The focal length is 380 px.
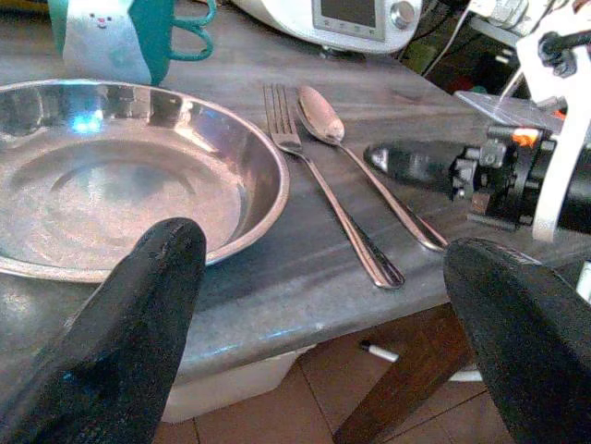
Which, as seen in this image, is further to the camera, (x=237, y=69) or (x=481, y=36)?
(x=481, y=36)

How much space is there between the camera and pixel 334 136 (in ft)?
1.026

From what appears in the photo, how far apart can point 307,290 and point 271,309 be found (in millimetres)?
24

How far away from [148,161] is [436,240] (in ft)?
0.620

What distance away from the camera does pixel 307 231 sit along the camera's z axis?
0.721 feet

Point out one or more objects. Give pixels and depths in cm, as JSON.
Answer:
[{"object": "plate", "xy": [121, 176], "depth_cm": 20.8}]

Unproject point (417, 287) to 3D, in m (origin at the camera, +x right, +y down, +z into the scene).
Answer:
(0.067, 0.039, 0.210)

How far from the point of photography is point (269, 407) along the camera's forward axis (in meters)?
0.834

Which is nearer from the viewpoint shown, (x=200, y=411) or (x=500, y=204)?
(x=500, y=204)

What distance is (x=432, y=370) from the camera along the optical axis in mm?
507

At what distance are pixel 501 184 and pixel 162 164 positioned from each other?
0.647 feet

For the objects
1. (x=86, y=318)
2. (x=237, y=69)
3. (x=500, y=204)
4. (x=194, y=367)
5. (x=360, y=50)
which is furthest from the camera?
(x=360, y=50)

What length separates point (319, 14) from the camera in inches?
19.77

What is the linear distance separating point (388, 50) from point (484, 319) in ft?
1.837

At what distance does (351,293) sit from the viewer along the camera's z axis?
192 mm

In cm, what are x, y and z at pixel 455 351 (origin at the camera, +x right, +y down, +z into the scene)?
(19.7, 16.8, 46.5)

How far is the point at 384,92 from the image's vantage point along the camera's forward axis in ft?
1.553

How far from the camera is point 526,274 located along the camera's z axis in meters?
0.074
